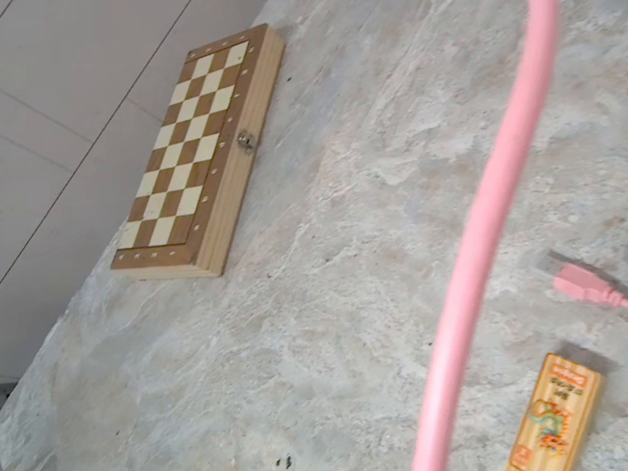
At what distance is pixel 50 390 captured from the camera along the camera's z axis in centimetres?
54.5

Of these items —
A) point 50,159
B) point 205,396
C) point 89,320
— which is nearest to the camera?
point 205,396

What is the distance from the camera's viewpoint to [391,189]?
1.173 feet

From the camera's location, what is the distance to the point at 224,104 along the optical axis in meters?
0.489

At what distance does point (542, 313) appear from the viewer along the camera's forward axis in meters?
0.252

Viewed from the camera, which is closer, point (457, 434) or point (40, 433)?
point (457, 434)

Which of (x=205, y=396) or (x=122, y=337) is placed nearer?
(x=205, y=396)

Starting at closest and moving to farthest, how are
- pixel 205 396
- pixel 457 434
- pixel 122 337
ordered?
pixel 457 434 → pixel 205 396 → pixel 122 337

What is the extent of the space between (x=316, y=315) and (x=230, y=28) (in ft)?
1.372

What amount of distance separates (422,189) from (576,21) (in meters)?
0.153

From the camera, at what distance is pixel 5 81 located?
1.791ft

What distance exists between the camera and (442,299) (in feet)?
0.973

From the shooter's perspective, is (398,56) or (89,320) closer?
(398,56)

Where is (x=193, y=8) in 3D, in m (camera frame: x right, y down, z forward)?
(-0.133, -0.249, 0.607)

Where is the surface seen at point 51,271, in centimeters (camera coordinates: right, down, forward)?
(-29.0, 3.8, 63.4)

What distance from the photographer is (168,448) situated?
1.333ft

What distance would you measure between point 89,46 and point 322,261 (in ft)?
1.216

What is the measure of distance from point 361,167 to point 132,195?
14.33 inches

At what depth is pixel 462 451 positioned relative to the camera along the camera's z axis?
0.255 meters

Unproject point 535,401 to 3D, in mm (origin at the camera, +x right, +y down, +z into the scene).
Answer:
(112, 79, 226)

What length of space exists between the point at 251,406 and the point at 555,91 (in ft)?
0.974

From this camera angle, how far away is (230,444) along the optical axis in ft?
1.205

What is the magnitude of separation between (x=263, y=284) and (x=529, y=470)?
0.245 m
